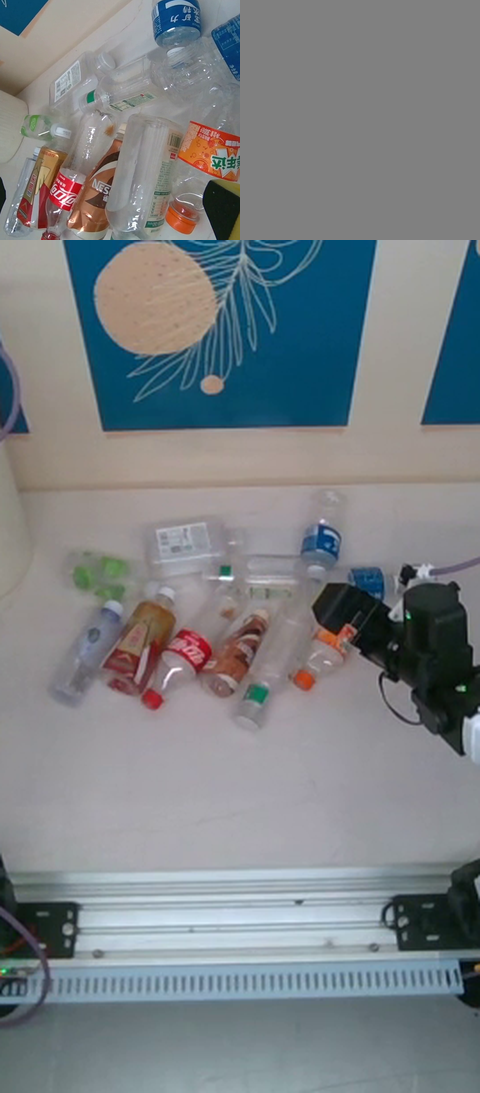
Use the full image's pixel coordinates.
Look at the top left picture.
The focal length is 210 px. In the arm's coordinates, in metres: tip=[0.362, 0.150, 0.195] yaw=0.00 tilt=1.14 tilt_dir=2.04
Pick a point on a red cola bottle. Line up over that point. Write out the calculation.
Red cola bottle: pixel (63, 190)
Spot straight below the gripper: (205, 203)
Offset right in the picture ≈ -0.201 m
Offset up in the picture ≈ 0.027 m
Picture right, in the arm's axes = (cos(yaw), sin(yaw)) = (cos(0.00), sin(0.00)) = (1.000, 0.000)
Picture up, in the arm's axes = (-sin(yaw), cos(yaw)) = (0.000, 1.000)
Move = offset right * picture right + offset up * picture up = -0.201 * (1.000, 0.000) + 0.027 * (0.000, 1.000) = (-0.201, 0.027) m
Goal = tip + move = (0.362, 0.150) + (-0.201, 0.027) = (0.161, 0.177) m
Length of the move = sqrt((-0.201)^2 + 0.027^2) = 0.203 m
Lined up to begin with (within 0.02 m)? 0.203 >= 0.02, so no
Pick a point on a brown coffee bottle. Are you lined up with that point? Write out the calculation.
Brown coffee bottle: pixel (97, 199)
Spot straight below the gripper: (205, 203)
Offset right in the picture ≈ -0.132 m
Offset up in the picture ≈ 0.011 m
Picture right, in the arm's axes = (cos(yaw), sin(yaw)) = (cos(0.00), sin(0.00)) = (1.000, 0.000)
Picture up, in the arm's axes = (-sin(yaw), cos(yaw)) = (0.000, 1.000)
Move = offset right * picture right + offset up * picture up = -0.132 * (1.000, 0.000) + 0.011 * (0.000, 1.000) = (-0.132, 0.011) m
Goal = tip + move = (0.362, 0.150) + (-0.132, 0.011) = (0.230, 0.161) m
Length of the move = sqrt((-0.132)^2 + 0.011^2) = 0.132 m
Lined up (within 0.02 m)? 0.132 >= 0.02, so no
